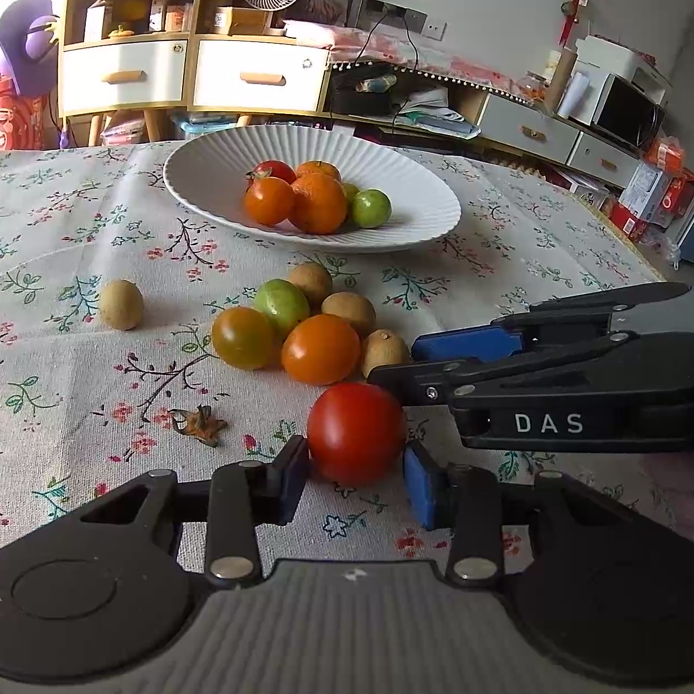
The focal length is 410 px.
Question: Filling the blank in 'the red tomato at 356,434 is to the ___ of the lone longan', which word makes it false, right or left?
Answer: left

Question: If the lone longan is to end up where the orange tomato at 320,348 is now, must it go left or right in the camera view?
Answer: right

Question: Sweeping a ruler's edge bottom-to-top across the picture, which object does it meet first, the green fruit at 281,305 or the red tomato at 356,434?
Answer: the red tomato

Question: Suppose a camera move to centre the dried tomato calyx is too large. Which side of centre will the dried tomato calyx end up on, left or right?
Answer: right

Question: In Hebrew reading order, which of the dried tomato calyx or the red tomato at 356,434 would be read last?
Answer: the dried tomato calyx

